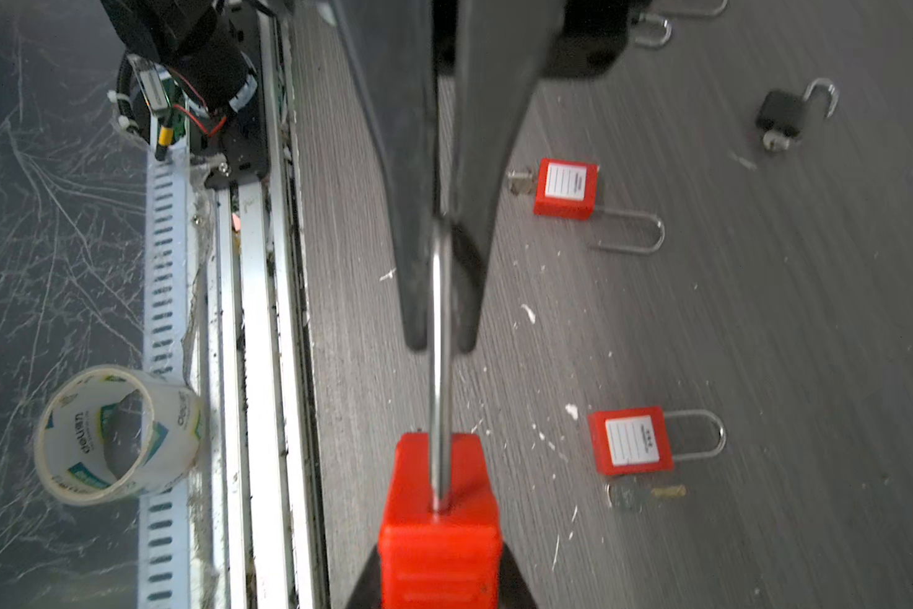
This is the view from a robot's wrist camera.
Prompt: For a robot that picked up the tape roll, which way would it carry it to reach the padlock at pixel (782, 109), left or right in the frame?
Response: right

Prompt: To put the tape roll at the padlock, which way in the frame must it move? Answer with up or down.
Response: up

